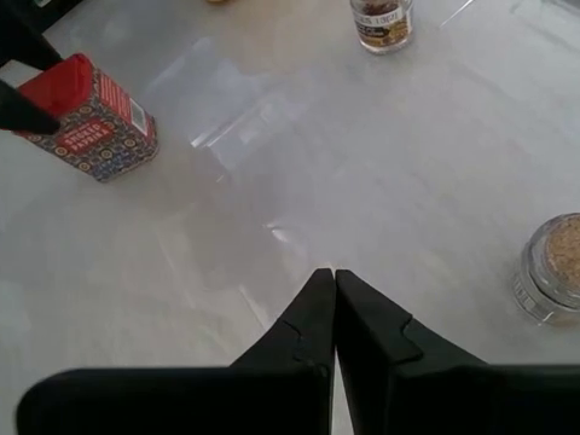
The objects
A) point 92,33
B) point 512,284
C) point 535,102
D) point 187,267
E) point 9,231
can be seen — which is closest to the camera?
point 512,284

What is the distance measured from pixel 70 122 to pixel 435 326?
268 millimetres

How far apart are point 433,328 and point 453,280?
0.028 meters

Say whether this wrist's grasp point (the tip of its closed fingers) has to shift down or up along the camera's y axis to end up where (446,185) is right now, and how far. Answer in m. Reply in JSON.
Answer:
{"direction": "up", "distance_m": 0.038}

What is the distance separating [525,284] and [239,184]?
19.2 cm

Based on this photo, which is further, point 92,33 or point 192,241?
point 92,33

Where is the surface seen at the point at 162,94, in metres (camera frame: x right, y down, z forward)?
(-0.117, -0.112, 0.360)

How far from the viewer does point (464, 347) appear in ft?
0.654

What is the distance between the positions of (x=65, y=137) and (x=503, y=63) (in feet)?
0.995

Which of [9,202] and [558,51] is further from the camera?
[9,202]

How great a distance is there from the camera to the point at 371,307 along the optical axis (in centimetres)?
7.9

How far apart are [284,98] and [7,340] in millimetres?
291

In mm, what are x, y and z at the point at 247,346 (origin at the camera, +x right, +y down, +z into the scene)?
(-26, 79, 241)

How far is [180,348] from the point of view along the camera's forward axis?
0.839 feet

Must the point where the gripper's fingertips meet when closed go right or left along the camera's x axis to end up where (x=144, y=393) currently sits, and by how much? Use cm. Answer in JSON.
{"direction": "left", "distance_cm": 2.6}

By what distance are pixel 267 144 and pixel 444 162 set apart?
0.126 metres

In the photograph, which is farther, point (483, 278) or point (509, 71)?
point (509, 71)

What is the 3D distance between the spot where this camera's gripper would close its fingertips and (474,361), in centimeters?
5.3

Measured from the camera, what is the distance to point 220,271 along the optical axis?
10.52 inches

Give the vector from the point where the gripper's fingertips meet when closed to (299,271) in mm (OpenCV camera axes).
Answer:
(-7, 15, 138)

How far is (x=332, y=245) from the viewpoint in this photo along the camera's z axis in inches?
9.67

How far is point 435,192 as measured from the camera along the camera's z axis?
0.235 metres

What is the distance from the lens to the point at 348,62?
0.297 meters

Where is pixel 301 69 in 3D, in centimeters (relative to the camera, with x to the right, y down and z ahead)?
(0.9, -11.8, 31.2)

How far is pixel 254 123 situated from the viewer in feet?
1.008

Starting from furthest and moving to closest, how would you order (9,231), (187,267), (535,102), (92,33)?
1. (92,33)
2. (9,231)
3. (187,267)
4. (535,102)

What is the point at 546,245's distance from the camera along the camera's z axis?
151 millimetres
